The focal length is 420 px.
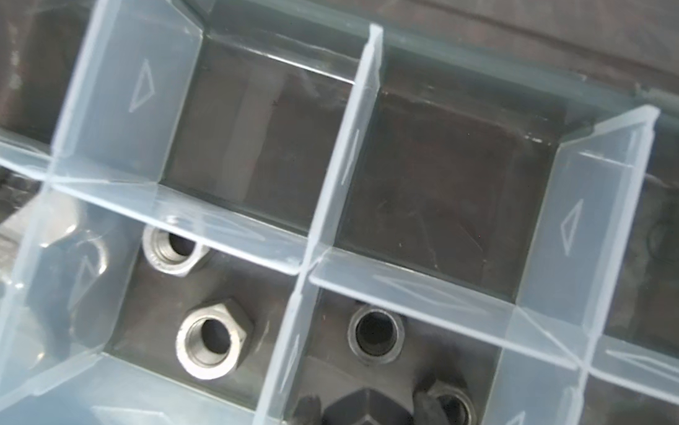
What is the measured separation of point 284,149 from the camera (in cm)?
16.4

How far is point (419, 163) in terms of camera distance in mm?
159

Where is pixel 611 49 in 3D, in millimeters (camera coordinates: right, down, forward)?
(105, -58, 151)

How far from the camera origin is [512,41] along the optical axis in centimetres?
15.5

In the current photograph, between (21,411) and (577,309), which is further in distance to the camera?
(21,411)

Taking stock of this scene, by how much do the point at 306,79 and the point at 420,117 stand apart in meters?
0.047

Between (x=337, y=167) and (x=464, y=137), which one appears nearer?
(x=337, y=167)

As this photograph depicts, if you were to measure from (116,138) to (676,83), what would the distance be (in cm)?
20.0

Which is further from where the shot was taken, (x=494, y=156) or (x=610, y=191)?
(x=494, y=156)

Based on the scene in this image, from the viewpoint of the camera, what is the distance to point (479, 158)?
0.514 feet

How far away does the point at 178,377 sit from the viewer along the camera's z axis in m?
0.169

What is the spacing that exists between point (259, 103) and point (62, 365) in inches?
4.22

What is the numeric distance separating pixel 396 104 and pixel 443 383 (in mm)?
98

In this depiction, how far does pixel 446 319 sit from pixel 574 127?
0.268 feet

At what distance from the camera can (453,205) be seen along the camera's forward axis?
15.8 cm

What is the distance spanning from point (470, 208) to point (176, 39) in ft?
0.400

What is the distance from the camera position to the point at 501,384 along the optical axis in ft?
0.493

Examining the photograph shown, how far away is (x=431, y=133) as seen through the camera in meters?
0.158

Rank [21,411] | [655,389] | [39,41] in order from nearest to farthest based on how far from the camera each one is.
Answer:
[655,389]
[21,411]
[39,41]

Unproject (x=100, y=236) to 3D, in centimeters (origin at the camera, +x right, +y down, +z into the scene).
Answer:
(-8.0, 0.7, 14.7)

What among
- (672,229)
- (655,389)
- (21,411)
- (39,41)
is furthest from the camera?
(39,41)

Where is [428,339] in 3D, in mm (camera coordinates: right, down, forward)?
(34, 44, 160)

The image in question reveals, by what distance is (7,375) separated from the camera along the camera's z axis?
12.5 cm
